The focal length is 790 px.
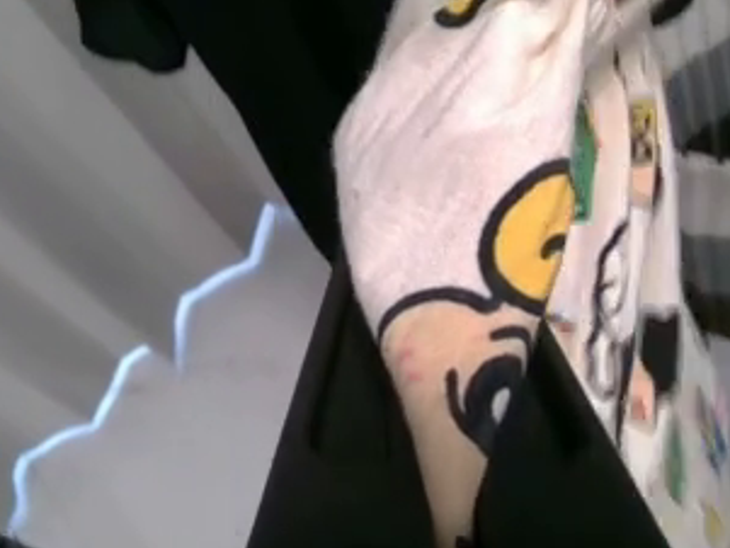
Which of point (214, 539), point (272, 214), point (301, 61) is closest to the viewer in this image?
point (301, 61)

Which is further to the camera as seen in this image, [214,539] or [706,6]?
[214,539]

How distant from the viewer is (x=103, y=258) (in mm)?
1323

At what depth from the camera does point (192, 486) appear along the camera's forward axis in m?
1.331

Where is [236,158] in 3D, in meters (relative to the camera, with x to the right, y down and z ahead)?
(-0.234, -0.212, 1.435)

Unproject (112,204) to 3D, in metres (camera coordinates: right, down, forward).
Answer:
(-0.418, -0.116, 1.299)

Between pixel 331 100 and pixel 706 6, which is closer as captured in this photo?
pixel 331 100

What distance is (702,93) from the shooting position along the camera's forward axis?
3.633 ft

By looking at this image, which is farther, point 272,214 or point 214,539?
point 272,214

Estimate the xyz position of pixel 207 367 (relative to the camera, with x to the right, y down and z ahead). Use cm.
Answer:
(-28.8, 17.0, 145.2)

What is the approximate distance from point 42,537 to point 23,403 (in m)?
0.235

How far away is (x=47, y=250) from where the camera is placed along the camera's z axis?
1.238 metres

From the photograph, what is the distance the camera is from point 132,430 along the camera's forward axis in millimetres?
1430

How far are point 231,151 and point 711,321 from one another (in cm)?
83.9

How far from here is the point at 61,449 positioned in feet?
4.749

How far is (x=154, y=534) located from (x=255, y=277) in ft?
1.629

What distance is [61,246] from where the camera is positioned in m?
1.252

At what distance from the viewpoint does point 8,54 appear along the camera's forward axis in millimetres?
1063

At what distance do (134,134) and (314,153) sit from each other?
541mm

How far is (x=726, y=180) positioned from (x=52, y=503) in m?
1.205

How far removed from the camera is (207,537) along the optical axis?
1.271 meters

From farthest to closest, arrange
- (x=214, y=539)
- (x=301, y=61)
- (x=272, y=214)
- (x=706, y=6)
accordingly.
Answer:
(x=272, y=214), (x=214, y=539), (x=706, y=6), (x=301, y=61)

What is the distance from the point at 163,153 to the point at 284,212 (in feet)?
1.098
